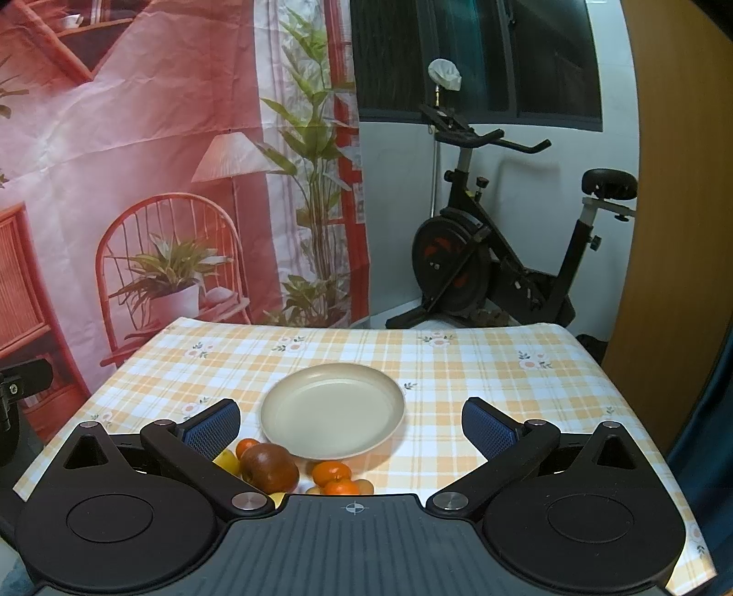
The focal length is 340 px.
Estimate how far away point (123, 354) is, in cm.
73.6
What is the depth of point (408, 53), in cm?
152.4
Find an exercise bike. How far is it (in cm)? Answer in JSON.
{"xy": [464, 263], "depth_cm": 143.2}
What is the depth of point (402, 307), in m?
1.878
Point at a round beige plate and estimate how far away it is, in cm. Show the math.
Pixel: (337, 411)
Edges: (259, 411), (404, 411)
Span in the image = 404 − 259 = 145 px
Actual span ≈ 19.6 cm
Distance = focal length × actual span ÷ span in the image = 340 × 19.6 ÷ 145 = 46.0 cm
